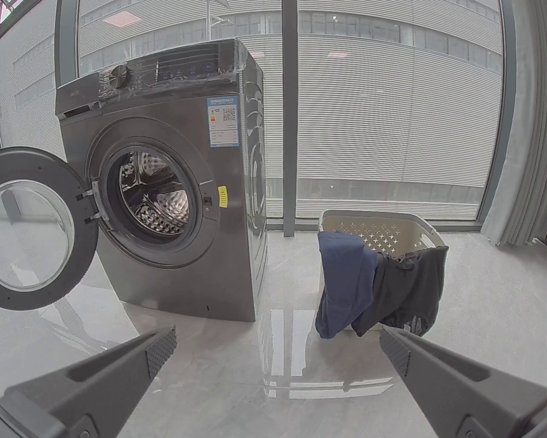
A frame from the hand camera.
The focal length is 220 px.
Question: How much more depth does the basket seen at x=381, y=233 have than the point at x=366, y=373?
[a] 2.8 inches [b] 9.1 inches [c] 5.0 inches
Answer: [b]

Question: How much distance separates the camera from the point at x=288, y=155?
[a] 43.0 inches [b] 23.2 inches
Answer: [a]

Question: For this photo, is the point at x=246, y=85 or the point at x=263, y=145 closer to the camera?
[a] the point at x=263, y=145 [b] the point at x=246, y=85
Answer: [b]

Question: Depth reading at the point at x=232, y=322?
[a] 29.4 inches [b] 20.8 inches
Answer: [a]

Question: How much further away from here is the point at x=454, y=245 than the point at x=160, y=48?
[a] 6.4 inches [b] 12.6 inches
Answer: [a]

